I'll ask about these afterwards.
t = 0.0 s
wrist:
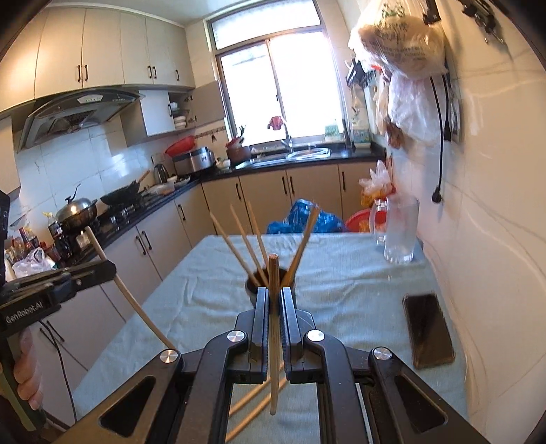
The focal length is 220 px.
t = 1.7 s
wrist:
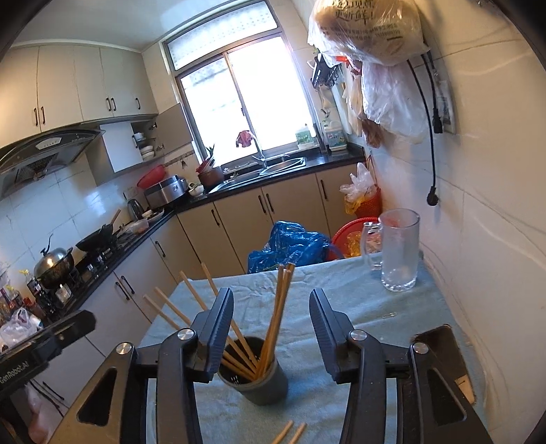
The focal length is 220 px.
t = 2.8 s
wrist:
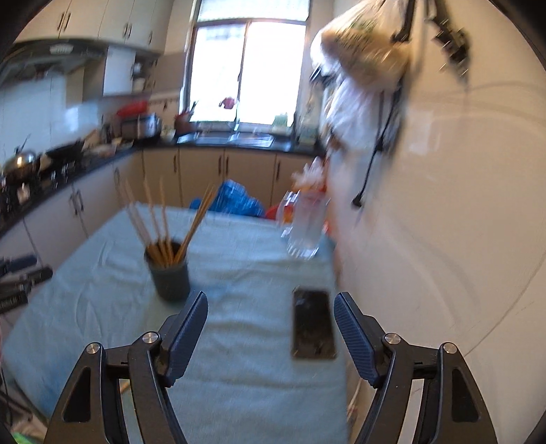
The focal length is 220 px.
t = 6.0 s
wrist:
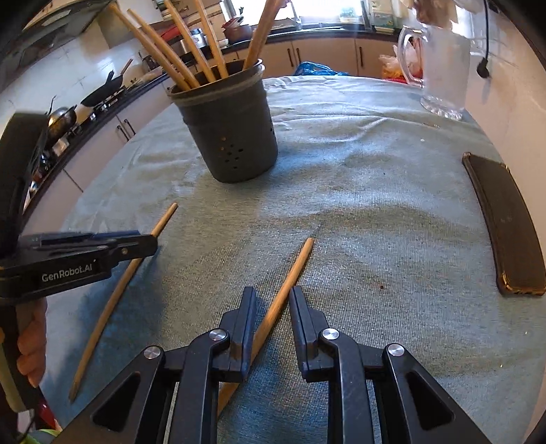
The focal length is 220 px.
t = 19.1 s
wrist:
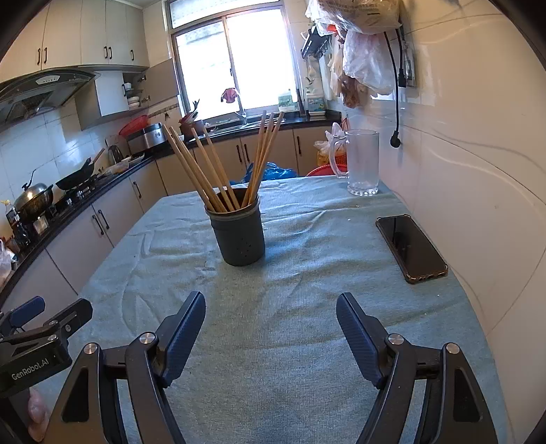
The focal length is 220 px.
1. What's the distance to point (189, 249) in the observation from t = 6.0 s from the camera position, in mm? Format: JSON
{"estimate_mm": 165}
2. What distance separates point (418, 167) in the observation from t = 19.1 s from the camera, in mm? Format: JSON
{"estimate_mm": 512}
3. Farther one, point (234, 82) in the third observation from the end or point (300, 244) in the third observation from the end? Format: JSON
{"estimate": "point (234, 82) in the third observation from the end"}
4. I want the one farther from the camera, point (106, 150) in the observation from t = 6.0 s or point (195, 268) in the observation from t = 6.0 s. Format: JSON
{"estimate": "point (106, 150) in the observation from t = 6.0 s"}
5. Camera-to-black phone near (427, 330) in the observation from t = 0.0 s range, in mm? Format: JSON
{"estimate_mm": 265}
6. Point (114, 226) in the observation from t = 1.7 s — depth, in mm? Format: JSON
{"estimate_mm": 1410}
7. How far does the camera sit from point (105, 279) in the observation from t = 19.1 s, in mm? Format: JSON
{"estimate_mm": 341}
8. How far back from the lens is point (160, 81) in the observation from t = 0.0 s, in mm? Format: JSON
{"estimate_mm": 1354}
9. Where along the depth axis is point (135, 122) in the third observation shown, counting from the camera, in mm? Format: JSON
{"estimate_mm": 1318}
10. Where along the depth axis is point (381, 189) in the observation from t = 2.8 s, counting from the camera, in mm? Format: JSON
{"estimate_mm": 552}
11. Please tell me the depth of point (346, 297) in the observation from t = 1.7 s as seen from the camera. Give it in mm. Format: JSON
{"estimate_mm": 411}
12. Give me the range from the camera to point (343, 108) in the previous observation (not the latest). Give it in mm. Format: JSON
{"estimate_mm": 261}
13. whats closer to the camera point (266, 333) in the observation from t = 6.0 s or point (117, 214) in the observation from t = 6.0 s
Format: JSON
{"estimate": "point (266, 333) in the observation from t = 6.0 s"}
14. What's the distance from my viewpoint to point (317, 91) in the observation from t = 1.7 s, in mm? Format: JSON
{"estimate_mm": 1497}
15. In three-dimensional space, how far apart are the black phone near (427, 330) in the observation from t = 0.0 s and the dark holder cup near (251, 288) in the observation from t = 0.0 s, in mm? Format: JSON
{"estimate_mm": 321}
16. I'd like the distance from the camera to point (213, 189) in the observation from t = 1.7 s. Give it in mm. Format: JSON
{"estimate_mm": 1698}
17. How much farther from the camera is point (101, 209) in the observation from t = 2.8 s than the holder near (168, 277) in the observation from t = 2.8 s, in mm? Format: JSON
{"estimate_mm": 763}
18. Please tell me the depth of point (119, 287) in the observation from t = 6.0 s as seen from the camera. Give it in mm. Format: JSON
{"estimate_mm": 152}
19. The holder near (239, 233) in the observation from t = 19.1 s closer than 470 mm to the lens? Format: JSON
{"estimate": true}
